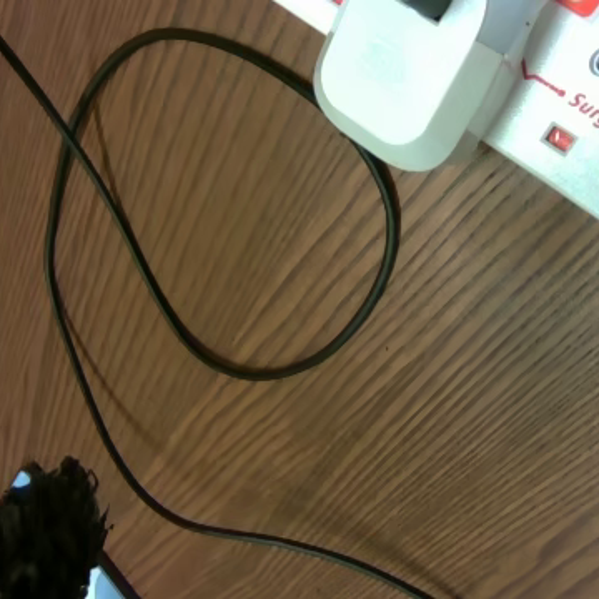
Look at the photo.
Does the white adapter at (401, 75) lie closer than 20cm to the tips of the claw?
yes
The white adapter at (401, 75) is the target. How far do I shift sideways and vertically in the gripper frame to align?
0.7cm to the right / 6.5cm up
